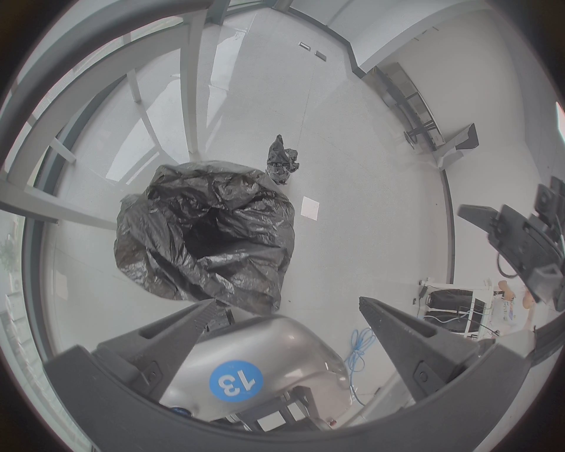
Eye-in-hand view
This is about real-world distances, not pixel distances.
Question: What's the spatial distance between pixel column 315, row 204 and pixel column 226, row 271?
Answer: approximately 49.0 centimetres

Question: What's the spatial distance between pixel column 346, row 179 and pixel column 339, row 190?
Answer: approximately 9.9 centimetres

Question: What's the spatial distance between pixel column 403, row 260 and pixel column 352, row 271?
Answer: approximately 63.2 centimetres

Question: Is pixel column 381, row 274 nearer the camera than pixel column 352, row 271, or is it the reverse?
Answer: pixel column 352, row 271

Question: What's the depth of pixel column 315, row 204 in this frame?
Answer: approximately 62.7 centimetres

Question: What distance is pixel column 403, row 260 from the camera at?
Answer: approximately 95.5 centimetres

